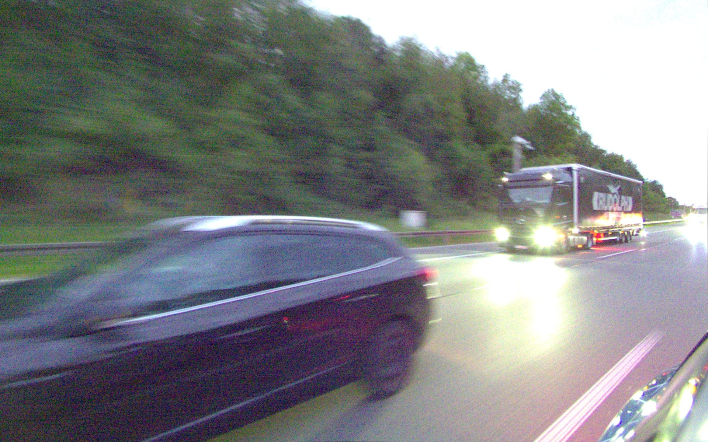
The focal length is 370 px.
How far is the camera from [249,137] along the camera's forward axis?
2246cm

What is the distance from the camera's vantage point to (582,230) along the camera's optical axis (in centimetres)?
1696

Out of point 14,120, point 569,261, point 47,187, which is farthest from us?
point 14,120

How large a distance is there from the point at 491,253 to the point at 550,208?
2943 mm

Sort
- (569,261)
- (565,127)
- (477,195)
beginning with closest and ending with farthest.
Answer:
1. (569,261)
2. (477,195)
3. (565,127)

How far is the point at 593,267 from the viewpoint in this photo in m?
11.3

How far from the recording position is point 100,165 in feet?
64.0

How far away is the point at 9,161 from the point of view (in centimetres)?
1723

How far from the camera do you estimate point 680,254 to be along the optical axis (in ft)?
49.0

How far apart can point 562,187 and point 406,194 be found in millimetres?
14727

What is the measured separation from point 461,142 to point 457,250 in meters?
31.2

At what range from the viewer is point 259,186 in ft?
77.7

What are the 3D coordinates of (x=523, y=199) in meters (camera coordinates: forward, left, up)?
(16.40, -7.79, 0.76)

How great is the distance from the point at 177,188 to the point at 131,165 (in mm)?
3046

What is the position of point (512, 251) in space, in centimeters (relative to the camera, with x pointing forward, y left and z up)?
(1655, -737, -149)

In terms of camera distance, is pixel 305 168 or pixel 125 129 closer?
pixel 125 129

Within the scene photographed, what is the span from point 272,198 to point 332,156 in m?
8.57

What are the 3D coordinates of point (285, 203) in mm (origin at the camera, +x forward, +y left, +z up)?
(24653, 4258, 868)

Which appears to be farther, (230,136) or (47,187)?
(230,136)

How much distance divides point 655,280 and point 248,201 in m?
19.5

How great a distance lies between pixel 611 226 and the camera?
20222 millimetres

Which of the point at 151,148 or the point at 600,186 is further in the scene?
the point at 151,148

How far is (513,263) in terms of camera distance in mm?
12105
